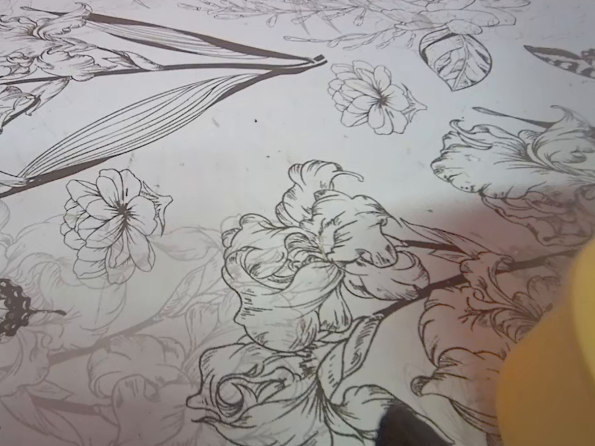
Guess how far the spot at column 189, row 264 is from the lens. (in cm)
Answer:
20.2 cm
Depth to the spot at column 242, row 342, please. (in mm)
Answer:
189 mm
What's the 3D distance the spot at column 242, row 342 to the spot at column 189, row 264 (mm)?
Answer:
41 mm
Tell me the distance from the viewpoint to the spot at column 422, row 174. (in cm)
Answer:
26.3 cm
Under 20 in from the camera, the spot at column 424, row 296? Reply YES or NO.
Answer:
YES
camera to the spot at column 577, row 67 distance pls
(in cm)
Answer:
34.3 cm
